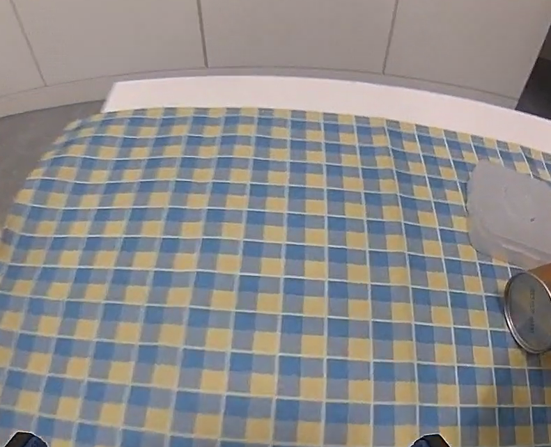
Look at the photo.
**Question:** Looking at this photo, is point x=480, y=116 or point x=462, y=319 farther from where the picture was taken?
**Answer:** point x=480, y=116

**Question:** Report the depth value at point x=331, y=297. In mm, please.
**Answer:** 271

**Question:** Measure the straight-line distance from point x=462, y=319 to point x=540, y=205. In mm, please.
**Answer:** 125

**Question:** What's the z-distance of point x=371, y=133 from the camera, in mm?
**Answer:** 371

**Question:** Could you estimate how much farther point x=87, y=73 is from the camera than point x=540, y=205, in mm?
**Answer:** 753

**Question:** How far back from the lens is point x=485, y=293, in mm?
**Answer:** 279

